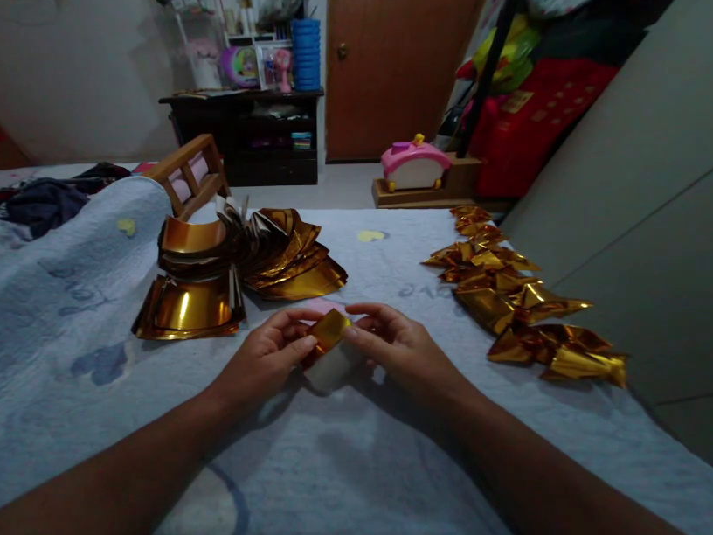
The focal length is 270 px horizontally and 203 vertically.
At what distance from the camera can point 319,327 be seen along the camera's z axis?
30.1 cm

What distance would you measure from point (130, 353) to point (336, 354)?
260 millimetres

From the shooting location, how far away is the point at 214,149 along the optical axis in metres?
0.914

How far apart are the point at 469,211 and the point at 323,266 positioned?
1.188 ft

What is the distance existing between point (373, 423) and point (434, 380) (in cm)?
10.4

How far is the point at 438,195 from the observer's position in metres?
1.194

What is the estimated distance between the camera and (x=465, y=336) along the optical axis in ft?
1.244

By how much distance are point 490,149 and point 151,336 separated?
123.4 cm

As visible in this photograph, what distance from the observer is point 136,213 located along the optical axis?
47.4cm

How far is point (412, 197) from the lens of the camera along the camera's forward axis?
1183mm

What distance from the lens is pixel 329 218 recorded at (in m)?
0.587

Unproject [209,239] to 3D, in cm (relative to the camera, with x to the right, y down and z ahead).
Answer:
(-22.5, -5.7, 38.0)

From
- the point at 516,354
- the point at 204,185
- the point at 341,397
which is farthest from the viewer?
the point at 204,185

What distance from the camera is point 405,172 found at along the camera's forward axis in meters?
1.055

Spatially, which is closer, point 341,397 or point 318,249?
point 341,397

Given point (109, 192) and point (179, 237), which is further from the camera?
point (109, 192)

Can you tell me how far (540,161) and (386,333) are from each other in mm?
1059

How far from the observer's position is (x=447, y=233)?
571mm

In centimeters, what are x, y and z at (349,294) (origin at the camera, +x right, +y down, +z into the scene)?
(-1.4, 5.4, 41.2)

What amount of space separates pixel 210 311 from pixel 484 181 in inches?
46.18

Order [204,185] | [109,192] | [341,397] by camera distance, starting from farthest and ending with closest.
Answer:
[204,185] > [109,192] > [341,397]

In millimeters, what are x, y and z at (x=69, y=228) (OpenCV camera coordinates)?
(-468, -85, 354)

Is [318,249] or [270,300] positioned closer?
[270,300]
